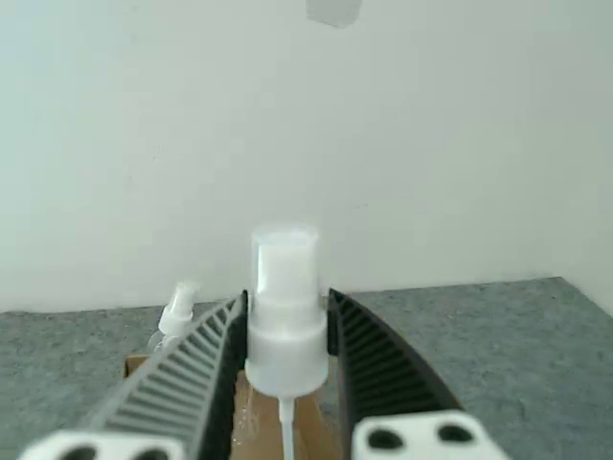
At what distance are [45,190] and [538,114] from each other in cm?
62.6

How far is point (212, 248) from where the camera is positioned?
543mm

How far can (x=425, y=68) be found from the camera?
20.28 inches

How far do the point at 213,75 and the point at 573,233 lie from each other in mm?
678

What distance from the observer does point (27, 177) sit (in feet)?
1.411

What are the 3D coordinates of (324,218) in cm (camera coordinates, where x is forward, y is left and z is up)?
(57.8, -2.5, 1.9)

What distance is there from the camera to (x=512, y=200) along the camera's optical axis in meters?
0.679

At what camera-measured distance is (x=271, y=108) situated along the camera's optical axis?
18.87 inches

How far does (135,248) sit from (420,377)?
0.475 meters

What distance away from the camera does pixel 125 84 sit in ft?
1.378

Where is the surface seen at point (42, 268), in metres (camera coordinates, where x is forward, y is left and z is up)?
(0.482, 0.292, -0.041)

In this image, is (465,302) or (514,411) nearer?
(514,411)

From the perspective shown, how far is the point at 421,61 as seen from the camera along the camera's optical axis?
0.509 m

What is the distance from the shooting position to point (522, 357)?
58.9cm

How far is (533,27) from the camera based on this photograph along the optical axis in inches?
20.97

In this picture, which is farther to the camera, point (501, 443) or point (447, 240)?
point (447, 240)

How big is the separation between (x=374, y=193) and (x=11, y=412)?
461 millimetres

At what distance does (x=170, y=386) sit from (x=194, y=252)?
1.520ft

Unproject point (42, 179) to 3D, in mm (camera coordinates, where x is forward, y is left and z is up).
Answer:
(436, 264, 52)

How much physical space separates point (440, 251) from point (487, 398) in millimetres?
239
